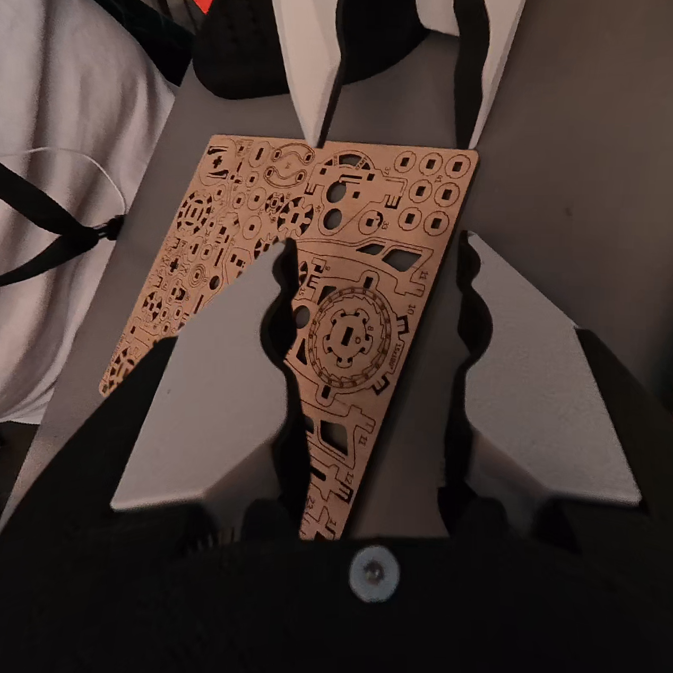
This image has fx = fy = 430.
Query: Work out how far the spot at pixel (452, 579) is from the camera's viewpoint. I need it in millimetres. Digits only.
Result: 53
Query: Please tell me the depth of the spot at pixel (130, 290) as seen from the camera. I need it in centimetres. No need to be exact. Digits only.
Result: 28
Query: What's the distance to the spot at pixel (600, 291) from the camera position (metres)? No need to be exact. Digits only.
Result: 0.12
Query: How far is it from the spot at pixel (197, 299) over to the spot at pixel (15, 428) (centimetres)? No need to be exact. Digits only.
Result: 211
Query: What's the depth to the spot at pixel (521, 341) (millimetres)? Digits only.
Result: 87
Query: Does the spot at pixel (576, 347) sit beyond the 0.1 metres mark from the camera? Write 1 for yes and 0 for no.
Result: 0
